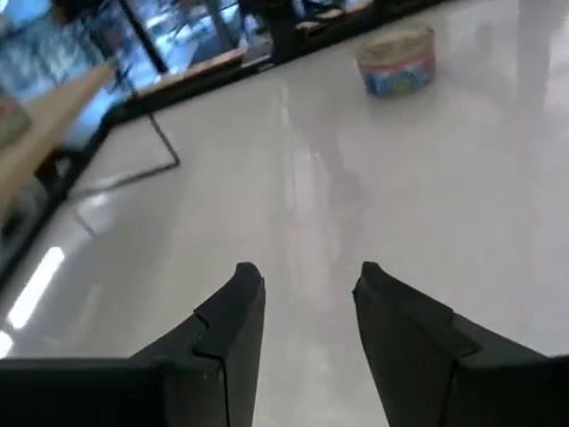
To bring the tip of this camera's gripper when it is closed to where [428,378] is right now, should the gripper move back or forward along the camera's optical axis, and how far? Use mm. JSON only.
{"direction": "back", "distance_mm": 44}

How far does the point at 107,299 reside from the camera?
0.358 meters

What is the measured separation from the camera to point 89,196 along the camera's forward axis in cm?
53.7

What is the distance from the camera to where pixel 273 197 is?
1.268ft

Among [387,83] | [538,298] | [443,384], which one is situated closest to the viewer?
[443,384]

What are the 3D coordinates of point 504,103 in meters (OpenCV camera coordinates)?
(0.210, -0.105, 0.371)

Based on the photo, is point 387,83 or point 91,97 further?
point 387,83

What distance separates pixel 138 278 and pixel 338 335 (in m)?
0.210

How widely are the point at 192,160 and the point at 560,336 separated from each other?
0.426m

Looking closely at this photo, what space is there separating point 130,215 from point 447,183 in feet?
1.146

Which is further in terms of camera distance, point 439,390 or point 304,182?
point 304,182

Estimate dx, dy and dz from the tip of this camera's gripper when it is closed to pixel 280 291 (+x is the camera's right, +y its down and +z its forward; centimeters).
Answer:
(-1.0, 4.0, 18.6)

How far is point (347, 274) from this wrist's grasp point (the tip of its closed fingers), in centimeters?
18.2

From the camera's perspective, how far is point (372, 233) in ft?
1.008

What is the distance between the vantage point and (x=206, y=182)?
0.453m

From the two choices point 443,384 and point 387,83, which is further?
point 387,83

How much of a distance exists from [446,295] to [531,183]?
0.391ft

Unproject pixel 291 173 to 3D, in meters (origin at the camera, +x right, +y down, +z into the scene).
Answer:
(0.006, -0.042, 0.406)

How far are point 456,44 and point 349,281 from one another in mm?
378

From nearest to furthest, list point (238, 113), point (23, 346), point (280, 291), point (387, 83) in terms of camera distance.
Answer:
point (280, 291)
point (23, 346)
point (387, 83)
point (238, 113)

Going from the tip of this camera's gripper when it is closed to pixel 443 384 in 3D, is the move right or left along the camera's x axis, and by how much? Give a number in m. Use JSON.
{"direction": "right", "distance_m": 0.018}

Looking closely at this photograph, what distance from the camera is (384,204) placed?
0.326m

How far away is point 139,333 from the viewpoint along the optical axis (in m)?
0.312

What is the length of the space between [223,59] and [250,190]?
41.3 centimetres

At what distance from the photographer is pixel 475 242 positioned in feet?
0.881

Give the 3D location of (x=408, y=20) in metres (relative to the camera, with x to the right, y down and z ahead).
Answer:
(0.190, -0.297, 0.597)

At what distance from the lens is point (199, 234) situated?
38.2 cm
